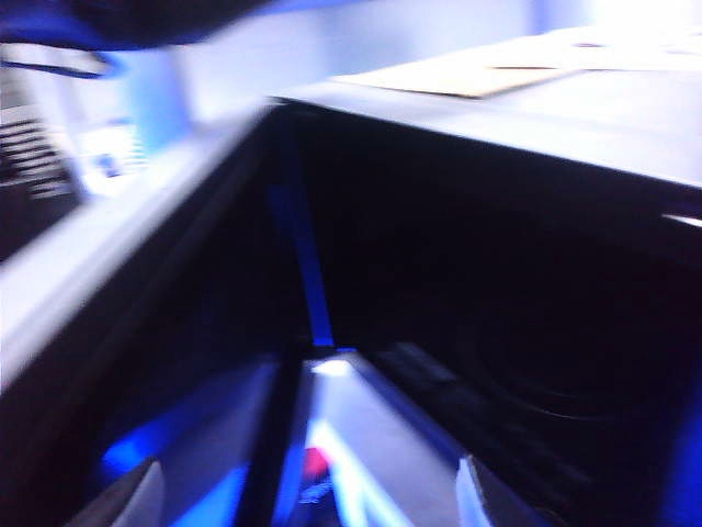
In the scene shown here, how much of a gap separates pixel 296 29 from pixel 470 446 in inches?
17.92

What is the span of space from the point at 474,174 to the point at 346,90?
157 millimetres

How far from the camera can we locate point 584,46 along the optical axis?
39.5 centimetres

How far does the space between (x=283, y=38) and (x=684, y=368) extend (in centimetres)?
49.9

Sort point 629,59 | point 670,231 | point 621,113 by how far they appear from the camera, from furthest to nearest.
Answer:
1. point 629,59
2. point 621,113
3. point 670,231

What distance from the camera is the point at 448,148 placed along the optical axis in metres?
0.23

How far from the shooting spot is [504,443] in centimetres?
34.5

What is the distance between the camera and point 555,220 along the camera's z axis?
0.20m

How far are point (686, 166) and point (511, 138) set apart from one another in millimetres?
67

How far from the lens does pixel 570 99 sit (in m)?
0.26

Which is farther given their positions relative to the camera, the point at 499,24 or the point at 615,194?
the point at 499,24

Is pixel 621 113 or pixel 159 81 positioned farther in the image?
pixel 159 81

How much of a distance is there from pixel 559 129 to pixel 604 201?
2.12 inches

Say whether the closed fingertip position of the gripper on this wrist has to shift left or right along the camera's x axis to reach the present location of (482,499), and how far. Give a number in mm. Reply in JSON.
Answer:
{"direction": "right", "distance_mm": 30}

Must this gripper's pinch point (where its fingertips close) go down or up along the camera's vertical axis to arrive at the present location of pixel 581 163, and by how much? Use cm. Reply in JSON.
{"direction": "up", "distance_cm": 7.3}

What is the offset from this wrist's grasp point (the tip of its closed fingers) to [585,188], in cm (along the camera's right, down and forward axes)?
(9.2, -6.4, 8.6)

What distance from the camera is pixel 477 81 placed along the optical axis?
1.058 ft

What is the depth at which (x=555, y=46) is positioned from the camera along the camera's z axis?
41.2 centimetres

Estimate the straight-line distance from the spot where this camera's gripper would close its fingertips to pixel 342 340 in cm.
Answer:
37.0

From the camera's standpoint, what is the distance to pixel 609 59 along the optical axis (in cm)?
33.9

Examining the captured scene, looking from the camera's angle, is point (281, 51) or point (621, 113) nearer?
point (621, 113)

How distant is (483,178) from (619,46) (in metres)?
0.24

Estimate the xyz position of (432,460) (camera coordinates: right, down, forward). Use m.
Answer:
(0.056, 0.147, 0.372)

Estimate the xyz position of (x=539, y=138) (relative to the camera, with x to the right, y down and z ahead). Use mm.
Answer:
(76, -51, 208)

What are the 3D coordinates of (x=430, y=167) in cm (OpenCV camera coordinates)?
(3.7, -4.7, 25.1)

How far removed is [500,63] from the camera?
14.57 inches

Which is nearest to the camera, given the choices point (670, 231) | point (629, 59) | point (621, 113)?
point (670, 231)
